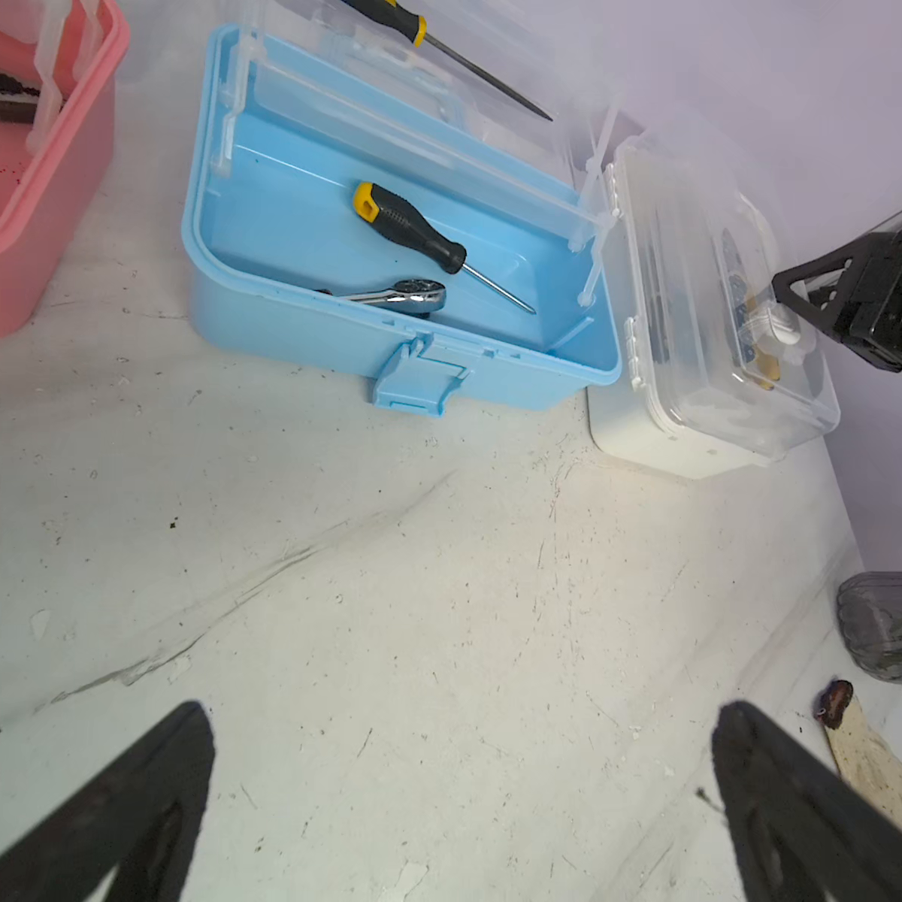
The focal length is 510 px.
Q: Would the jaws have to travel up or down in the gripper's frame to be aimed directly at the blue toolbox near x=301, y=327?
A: up
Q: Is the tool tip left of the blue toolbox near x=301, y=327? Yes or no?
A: no
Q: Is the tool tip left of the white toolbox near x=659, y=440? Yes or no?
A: yes
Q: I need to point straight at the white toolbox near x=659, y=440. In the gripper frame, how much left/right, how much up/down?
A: 14.7 centimetres right, 8.8 centimetres down
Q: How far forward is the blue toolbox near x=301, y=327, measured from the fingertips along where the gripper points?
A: 18.9 centimetres
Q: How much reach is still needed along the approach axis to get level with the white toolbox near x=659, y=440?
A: 29.3 centimetres
